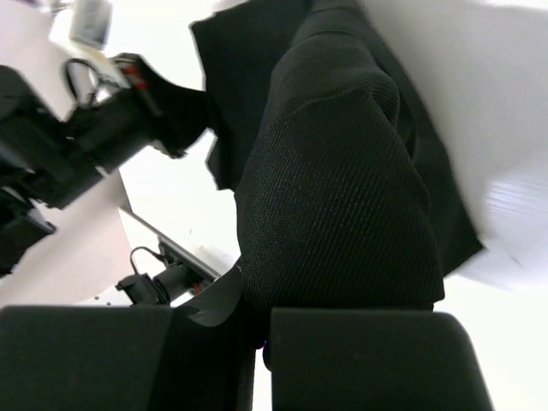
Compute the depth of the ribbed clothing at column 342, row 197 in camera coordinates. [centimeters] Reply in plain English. Along the camera's viewing axis, the ribbed clothing at column 342, row 197 is 8.8cm out.
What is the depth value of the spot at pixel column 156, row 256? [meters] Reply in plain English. The camera sees the spot at pixel column 156, row 256 at a depth of 0.763m.
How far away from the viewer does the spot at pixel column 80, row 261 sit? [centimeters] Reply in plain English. The spot at pixel column 80, row 261 is at a depth of 81.9cm.
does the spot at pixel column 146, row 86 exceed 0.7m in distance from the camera No
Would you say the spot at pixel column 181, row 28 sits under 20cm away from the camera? No
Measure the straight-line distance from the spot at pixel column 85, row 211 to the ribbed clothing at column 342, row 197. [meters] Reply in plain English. Taking depth into account, the spot at pixel column 85, row 211 and the ribbed clothing at column 342, row 197 are 0.852m apart.
